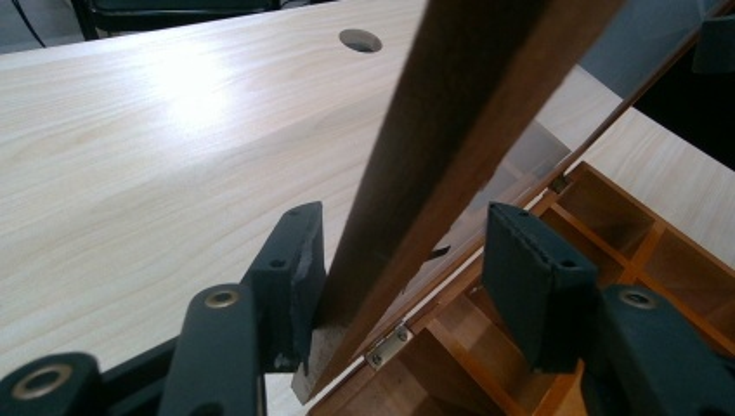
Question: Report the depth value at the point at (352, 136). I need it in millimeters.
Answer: 320 millimeters or so.

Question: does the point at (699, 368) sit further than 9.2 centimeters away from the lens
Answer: No

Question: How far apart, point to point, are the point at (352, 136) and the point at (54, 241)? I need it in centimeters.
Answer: About 21.3 centimeters, straight-line.

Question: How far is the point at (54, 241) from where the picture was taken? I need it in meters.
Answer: Around 0.211 meters.

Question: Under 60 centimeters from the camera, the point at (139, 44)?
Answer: Yes

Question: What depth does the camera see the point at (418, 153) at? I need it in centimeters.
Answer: It's about 4.6 centimeters away.

